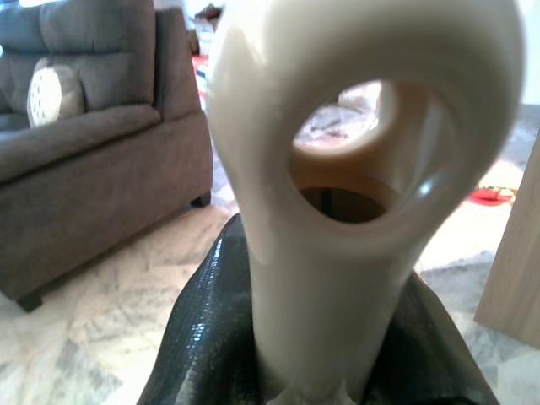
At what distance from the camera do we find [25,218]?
85.1 centimetres

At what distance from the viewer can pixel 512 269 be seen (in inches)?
29.64

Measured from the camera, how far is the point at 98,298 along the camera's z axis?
1.020 m

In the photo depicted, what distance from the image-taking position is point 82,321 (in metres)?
0.947

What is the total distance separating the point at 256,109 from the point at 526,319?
3.194 ft

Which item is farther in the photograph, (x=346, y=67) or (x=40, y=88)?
(x=40, y=88)

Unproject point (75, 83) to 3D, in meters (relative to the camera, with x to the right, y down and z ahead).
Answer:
(-0.617, -0.365, 1.062)

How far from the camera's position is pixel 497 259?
2.502 ft

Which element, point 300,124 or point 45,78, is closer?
point 300,124

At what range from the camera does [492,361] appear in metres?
0.774

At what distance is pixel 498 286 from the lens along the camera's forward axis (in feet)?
2.574

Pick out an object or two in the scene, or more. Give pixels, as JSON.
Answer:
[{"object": "cream brush handle", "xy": [337, 168]}]

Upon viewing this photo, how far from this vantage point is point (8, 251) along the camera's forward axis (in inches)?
33.53

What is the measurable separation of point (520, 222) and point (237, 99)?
836 millimetres

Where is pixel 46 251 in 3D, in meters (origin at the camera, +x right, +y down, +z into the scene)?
(-0.617, 0.138, 0.928)

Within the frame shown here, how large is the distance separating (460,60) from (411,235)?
0.089ft

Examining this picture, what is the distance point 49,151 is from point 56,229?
218 millimetres
